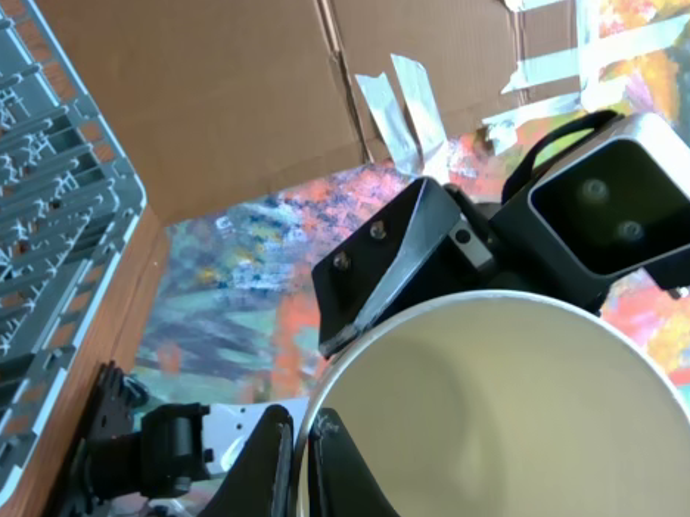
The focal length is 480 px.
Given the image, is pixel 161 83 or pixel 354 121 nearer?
pixel 161 83

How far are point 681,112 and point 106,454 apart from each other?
113.8 cm

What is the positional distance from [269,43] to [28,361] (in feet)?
2.02

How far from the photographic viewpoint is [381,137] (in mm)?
917

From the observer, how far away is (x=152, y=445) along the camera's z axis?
0.47 meters

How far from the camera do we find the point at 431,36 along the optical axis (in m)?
0.83

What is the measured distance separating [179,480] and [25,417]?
0.16m

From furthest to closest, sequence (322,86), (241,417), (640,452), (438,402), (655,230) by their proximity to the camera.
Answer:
(322,86) → (241,417) → (655,230) → (438,402) → (640,452)

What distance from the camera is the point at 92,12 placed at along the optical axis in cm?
72.7

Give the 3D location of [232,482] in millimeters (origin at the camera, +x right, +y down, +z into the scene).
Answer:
(-15, 30, 62)

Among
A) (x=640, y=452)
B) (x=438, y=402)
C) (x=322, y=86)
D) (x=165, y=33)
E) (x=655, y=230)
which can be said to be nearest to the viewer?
(x=640, y=452)

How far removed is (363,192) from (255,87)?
30.0 centimetres

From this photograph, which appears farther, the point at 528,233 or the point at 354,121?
the point at 354,121

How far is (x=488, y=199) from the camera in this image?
102.2 cm

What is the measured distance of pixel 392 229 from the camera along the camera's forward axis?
0.574ft

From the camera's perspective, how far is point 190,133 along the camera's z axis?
0.86 m

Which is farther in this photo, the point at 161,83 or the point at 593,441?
the point at 161,83

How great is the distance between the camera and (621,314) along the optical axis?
50.03 inches

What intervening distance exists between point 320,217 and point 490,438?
2.924 feet

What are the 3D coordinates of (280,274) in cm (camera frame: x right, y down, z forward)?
(-14.7, 3.7, 108.0)

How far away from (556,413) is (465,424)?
23 mm

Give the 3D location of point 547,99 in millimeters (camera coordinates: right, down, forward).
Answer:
(373, -295, 921)

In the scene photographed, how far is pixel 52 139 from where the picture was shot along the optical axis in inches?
24.42
